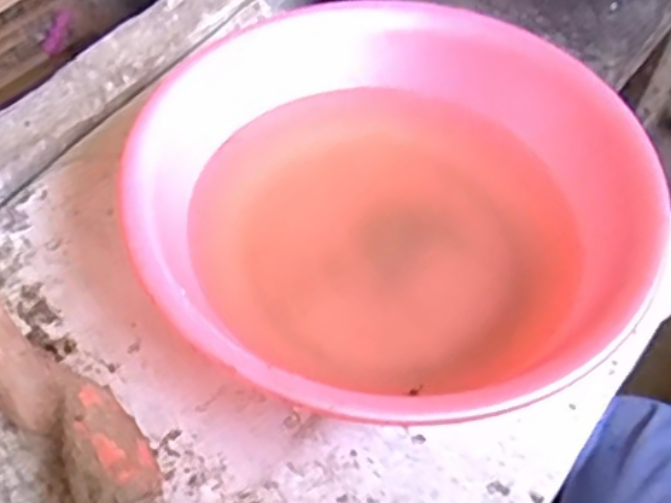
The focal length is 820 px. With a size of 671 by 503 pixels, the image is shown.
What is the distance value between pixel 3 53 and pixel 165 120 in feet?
3.992

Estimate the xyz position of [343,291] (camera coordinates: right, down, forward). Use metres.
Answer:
(0.006, 0.036, 0.712)

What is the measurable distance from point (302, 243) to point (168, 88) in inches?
6.70

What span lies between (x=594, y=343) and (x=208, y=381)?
11.81 inches

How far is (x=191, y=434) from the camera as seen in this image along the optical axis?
0.637m

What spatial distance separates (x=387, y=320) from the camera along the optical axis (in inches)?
27.63

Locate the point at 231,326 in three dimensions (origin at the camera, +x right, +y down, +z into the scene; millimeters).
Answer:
(-83, 60, 647)

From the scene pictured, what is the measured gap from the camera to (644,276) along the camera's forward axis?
592 millimetres

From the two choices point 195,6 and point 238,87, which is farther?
point 195,6

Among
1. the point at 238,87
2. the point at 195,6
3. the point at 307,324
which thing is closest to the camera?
the point at 307,324

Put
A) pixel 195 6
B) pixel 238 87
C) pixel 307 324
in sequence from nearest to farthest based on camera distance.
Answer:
pixel 307 324 → pixel 238 87 → pixel 195 6

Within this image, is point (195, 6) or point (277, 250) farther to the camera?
point (195, 6)

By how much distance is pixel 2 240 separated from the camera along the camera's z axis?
29.16 inches

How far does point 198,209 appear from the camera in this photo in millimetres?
691

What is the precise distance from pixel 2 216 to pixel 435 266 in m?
0.400

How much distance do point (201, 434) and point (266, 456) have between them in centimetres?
5.6

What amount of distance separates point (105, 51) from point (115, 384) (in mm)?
387

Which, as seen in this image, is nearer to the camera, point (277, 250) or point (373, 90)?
point (277, 250)

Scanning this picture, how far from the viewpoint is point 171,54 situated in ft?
2.933

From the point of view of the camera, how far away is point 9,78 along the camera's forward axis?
5.739 feet

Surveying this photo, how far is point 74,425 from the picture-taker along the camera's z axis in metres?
0.572

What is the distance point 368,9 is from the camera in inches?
30.78

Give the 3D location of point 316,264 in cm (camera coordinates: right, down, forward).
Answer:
(-1.7, 1.3, 71.9)
